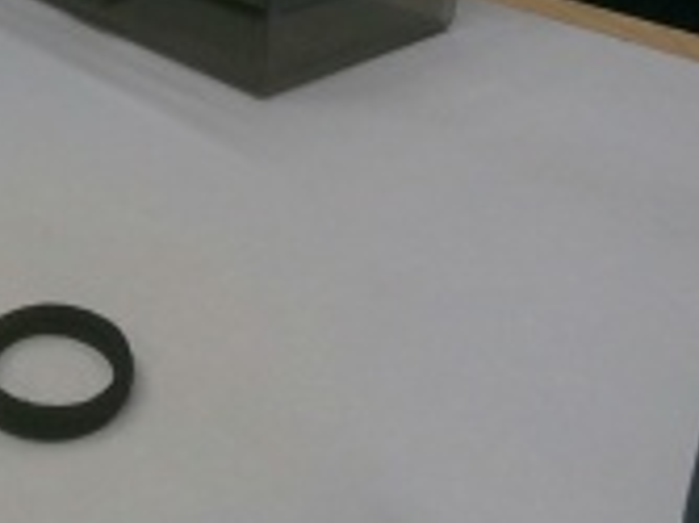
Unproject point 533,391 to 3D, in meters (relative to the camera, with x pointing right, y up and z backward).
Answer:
(0.045, -0.033, -0.247)

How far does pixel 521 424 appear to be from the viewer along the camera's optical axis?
23.5 cm

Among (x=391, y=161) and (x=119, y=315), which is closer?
(x=119, y=315)

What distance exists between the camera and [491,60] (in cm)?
43.7

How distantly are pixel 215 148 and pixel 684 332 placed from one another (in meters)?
0.167

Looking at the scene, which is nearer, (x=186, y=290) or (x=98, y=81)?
(x=186, y=290)

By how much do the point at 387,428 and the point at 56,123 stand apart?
0.643ft

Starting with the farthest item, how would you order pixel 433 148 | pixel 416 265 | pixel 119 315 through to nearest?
pixel 433 148
pixel 416 265
pixel 119 315

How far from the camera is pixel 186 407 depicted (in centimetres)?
22.3

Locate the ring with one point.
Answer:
[48, 374]

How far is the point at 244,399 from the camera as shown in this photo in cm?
22.9

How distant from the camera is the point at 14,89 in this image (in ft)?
1.202

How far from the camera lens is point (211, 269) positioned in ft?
0.902

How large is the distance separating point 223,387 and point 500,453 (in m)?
0.068

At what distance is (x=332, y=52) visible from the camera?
40.3 centimetres

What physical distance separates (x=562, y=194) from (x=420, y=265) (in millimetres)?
74

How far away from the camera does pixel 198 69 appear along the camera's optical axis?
0.397 metres

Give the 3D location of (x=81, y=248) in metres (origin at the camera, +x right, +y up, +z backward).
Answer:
(-0.083, 0.004, -0.275)
